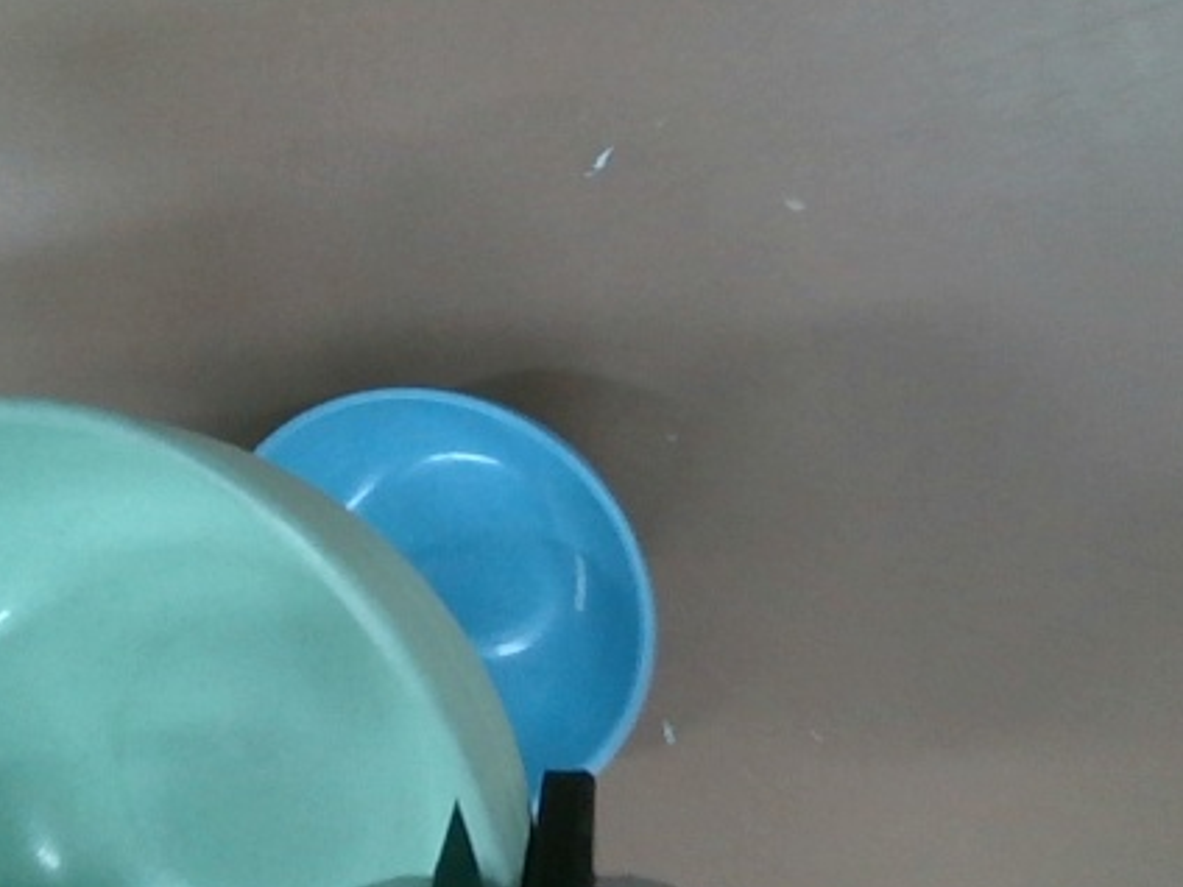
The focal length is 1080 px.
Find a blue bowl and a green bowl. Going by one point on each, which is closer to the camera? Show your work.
Blue bowl: pixel (484, 548), depth ≈ 33.5 cm
Green bowl: pixel (65, 715), depth ≈ 17.6 cm
Depths: 17.6 < 33.5
Answer: green bowl
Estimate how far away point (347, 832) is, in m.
0.174
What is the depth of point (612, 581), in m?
0.307
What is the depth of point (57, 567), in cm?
16.9
